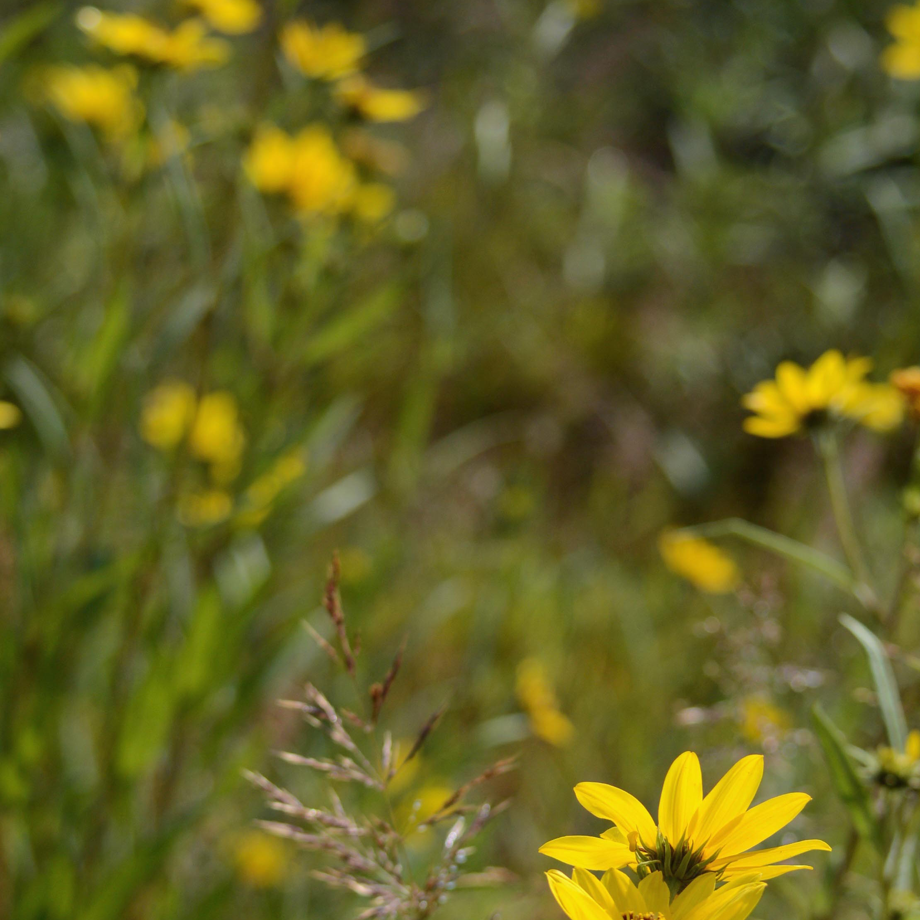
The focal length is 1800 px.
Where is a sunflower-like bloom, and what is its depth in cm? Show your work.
Position in the image: (690, 828)
Opposite edges: (541, 847), (821, 839)
Size in pixels = √((821 - 541)² + (847 - 839)²) = 280 px
True size ≈ 6.6 cm
Depth = focal length × true size / size in pixels = 1800 × 6.6 / 280 = 42.4 cm
